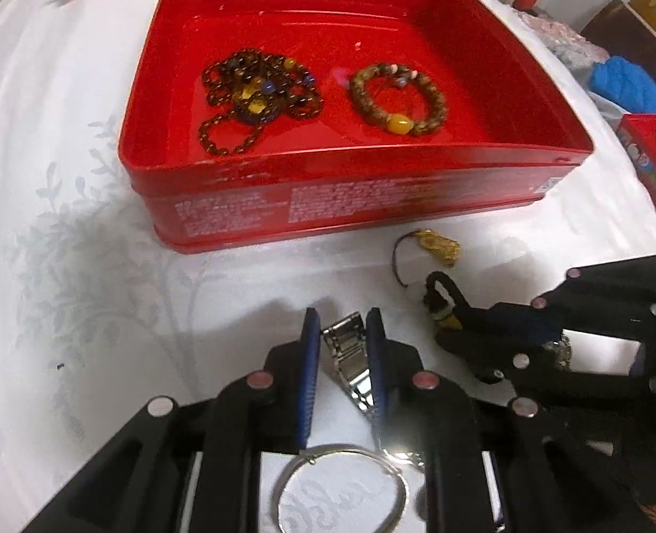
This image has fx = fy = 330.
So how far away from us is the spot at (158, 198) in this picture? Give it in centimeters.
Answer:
It's 10.0 centimeters away.
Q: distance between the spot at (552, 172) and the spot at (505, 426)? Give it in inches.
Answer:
Best guess: 6.1 inches.
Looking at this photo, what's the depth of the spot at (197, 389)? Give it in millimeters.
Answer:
Looks like 129 millimeters.
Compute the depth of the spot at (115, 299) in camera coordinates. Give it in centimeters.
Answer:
13.3 centimeters from the camera.
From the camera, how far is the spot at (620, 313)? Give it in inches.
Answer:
3.8 inches or so.
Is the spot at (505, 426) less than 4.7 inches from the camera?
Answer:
Yes
